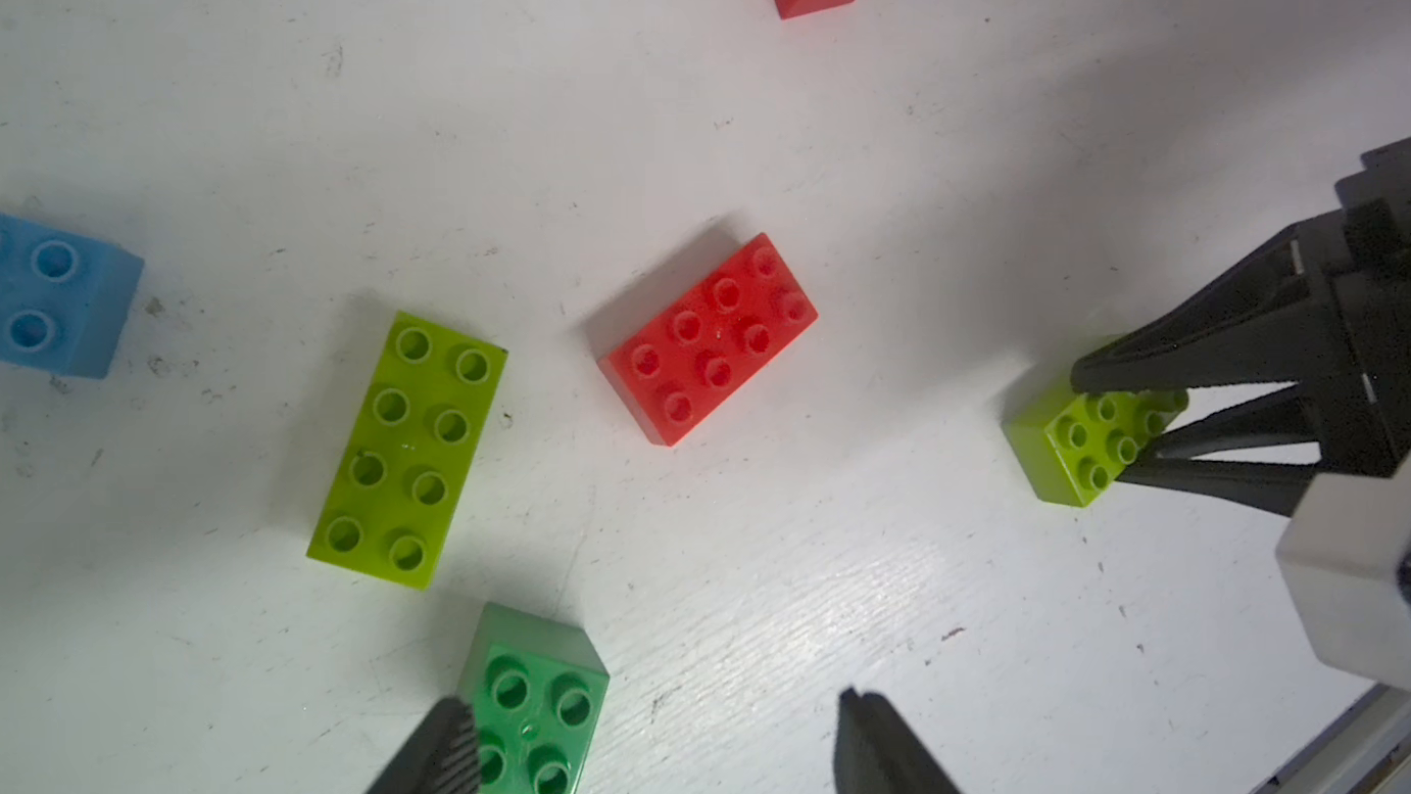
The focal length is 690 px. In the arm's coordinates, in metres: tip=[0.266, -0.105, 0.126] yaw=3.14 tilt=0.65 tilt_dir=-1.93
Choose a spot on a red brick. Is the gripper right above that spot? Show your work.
Red brick: at (708, 339)
Where the gripper would land: (568, 574)
Gap right in the image ≈ 0.040 m
Gap up in the image ≈ 0.066 m
Image right, in the arm's axes = (cos(yaw), sin(yaw)) = (cos(3.14), sin(3.14)) = (-1.000, 0.002)
Image up, in the arm's axes = (-sin(yaw), cos(yaw)) = (-0.002, -1.000)
Move = gap right · image right + gap up · image up = 0.040 · (-1.000, 0.002) + 0.066 · (-0.002, -1.000) = (-0.040, -0.066) m
Target = tip + move = (0.266, -0.105) + (-0.040, -0.066) = (0.226, -0.171) m
Distance to move = √((-0.040)² + (-0.066)²) = 0.077 m
Lined up (within 0.02 m)? 0.077 ≥ 0.02, so no
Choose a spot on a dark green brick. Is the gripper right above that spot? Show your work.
Dark green brick: at (536, 713)
Where the gripper would land: (568, 574)
Gap right in the image ≈ -0.011 m
Gap up in the image ≈ -0.023 m
Image right, in the arm's axes = (cos(yaw), sin(yaw)) = (cos(3.14), sin(3.14)) = (-1.000, 0.002)
Image up, in the arm's axes = (-sin(yaw), cos(yaw)) = (-0.002, -1.000)
Move = gap right · image right + gap up · image up = -0.011 · (-1.000, 0.002) + (-0.023) · (-0.002, -1.000) = (0.011, 0.023) m
Target = tip + move = (0.266, -0.105) + (0.011, 0.023) = (0.277, -0.082) m
Distance to move = √(0.011² + 0.023²) = 0.025 m
Lined up (within 0.02 m)? 0.025 ≥ 0.02, so no
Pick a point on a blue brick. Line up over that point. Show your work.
Blue brick: at (29, 289)
Where the gripper would land: (568, 574)
Gap right in the image ≈ -0.130 m
Gap up in the image ≈ 0.072 m
Image right, in the arm's axes = (cos(yaw), sin(yaw)) = (cos(3.14), sin(3.14)) = (-1.000, 0.002)
Image up, in the arm's axes = (-sin(yaw), cos(yaw)) = (-0.002, -1.000)
Move = gap right · image right + gap up · image up = -0.130 · (-1.000, 0.002) + 0.072 · (-0.002, -1.000) = (0.130, -0.072) m
Target = tip + move = (0.266, -0.105) + (0.130, -0.072) = (0.396, -0.177) m
Distance to move = √(0.130² + (-0.072)²) = 0.149 m
Lined up before moving (within 0.02 m)? 0.149 ≥ 0.02, so no
